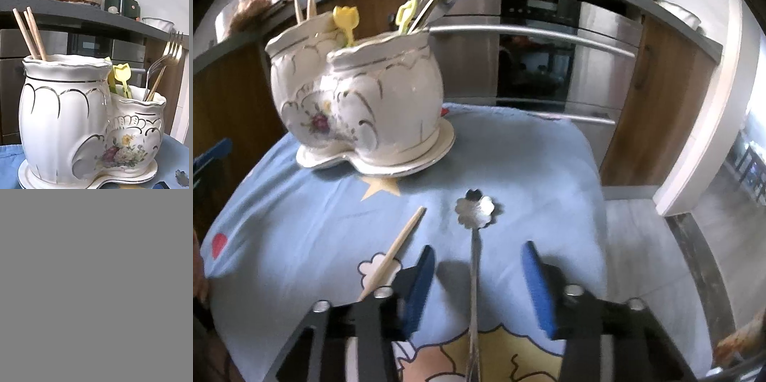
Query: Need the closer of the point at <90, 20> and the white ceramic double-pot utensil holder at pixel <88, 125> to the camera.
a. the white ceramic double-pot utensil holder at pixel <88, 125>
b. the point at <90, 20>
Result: a. the white ceramic double-pot utensil holder at pixel <88, 125>
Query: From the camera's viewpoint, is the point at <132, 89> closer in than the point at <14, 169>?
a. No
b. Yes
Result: a. No
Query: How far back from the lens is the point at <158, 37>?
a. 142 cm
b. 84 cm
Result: b. 84 cm
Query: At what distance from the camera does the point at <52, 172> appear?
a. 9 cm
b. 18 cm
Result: b. 18 cm
